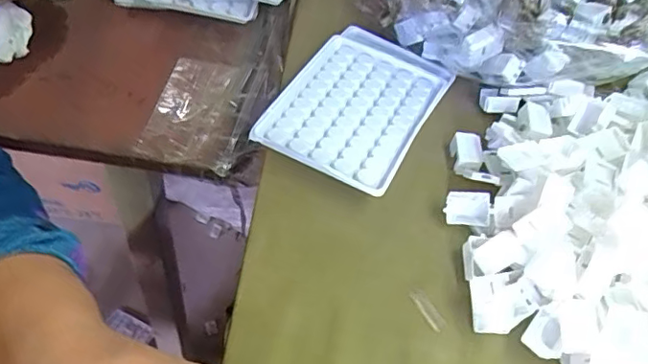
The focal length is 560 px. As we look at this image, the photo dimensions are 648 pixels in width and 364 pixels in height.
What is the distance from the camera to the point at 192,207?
3.762 ft

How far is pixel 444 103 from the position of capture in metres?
0.412

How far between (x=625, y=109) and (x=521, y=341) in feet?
0.600

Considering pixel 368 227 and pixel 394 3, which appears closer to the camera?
pixel 368 227

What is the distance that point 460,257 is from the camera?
1.095ft

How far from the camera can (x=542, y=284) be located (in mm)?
303

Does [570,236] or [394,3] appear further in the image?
[394,3]

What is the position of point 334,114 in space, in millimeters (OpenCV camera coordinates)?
(7, -45, 374)

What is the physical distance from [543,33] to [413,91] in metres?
0.092

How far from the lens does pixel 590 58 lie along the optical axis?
366 millimetres

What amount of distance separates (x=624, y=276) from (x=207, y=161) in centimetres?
27.6

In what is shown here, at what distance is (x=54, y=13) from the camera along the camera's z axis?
48.6 cm

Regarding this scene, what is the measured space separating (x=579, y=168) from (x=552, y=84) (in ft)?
0.232

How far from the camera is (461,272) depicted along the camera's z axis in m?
0.329

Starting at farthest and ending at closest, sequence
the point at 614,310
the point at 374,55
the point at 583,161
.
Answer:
the point at 374,55 > the point at 583,161 > the point at 614,310

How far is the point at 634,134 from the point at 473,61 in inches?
4.49

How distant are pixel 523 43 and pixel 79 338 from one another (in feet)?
1.019

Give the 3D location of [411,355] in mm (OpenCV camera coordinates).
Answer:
(46, 91, 293)

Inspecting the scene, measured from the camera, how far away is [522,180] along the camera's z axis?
0.325m

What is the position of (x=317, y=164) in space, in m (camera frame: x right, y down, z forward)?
(-0.004, -0.011, 0.345)

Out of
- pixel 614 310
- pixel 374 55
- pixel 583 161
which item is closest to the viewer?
pixel 614 310

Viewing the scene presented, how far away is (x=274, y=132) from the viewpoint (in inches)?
14.15

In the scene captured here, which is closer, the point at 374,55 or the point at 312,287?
the point at 312,287
